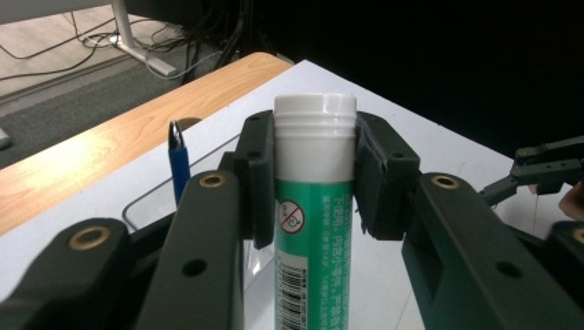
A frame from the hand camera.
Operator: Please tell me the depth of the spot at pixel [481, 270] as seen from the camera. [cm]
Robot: 5.2 centimeters
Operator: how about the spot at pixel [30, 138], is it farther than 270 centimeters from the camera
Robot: No
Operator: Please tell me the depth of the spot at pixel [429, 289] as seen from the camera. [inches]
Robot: 2.7 inches
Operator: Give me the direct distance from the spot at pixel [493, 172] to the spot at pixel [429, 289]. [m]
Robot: 0.402 meters
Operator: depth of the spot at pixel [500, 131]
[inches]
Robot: 42.0 inches
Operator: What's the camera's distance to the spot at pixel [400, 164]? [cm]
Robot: 7.7 centimeters
